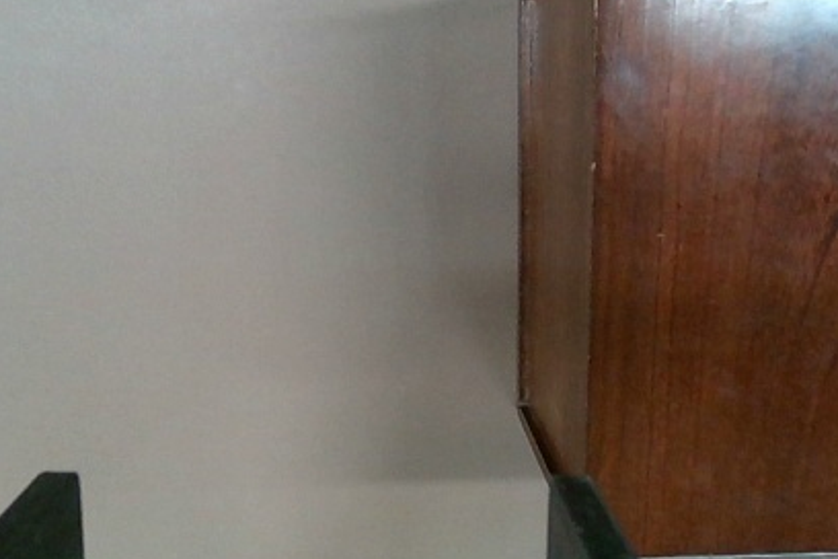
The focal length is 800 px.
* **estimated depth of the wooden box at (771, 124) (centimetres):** 41.2
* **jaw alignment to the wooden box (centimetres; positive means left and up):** (-22.2, 8.8)
